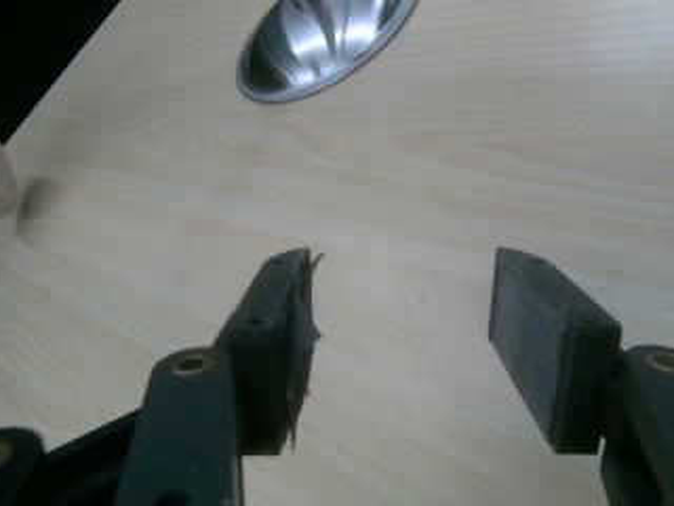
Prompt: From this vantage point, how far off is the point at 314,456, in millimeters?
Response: 173

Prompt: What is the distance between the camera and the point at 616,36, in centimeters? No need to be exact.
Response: 19

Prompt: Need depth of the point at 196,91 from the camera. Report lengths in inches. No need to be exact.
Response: 14

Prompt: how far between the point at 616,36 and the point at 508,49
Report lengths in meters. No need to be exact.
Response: 0.05

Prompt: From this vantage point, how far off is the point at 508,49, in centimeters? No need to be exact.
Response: 22

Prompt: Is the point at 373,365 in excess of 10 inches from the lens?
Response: Nope

